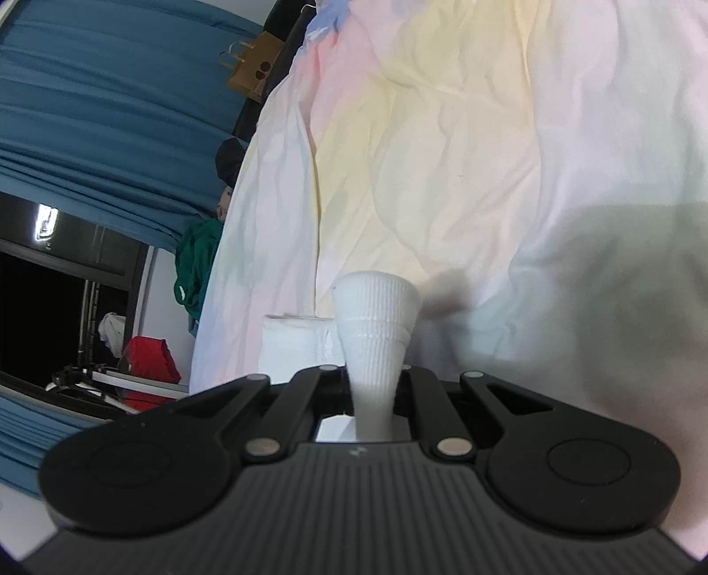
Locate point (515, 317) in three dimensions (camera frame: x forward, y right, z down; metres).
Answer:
(0.140, 0.071, 0.019)

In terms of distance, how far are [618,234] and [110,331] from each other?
255.8 cm

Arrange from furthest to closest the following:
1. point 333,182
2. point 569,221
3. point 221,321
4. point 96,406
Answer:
point 96,406
point 221,321
point 333,182
point 569,221

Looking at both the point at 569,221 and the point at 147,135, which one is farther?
the point at 147,135

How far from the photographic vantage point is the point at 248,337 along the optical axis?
1.328ft

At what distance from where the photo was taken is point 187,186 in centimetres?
145.7

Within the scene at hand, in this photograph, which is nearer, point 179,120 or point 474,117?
point 474,117

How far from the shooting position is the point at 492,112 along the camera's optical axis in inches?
7.07

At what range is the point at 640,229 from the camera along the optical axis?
3.85 inches

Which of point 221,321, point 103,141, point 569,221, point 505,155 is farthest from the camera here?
point 103,141

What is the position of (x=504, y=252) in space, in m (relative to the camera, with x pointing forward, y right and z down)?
(0.158, 0.073, -0.013)

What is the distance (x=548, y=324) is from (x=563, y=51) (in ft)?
0.499

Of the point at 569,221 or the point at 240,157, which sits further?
the point at 240,157

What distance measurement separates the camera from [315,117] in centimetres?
40.2

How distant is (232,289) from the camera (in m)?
0.505

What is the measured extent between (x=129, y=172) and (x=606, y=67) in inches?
69.83

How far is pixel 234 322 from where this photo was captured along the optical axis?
1.531 feet

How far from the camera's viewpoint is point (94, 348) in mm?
1793

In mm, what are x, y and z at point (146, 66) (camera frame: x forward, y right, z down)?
(1182, -1119, -1095)

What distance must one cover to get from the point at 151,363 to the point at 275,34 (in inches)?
63.75

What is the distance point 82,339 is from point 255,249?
220.8 cm

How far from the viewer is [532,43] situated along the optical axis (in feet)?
0.491

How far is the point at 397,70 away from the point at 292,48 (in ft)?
2.783
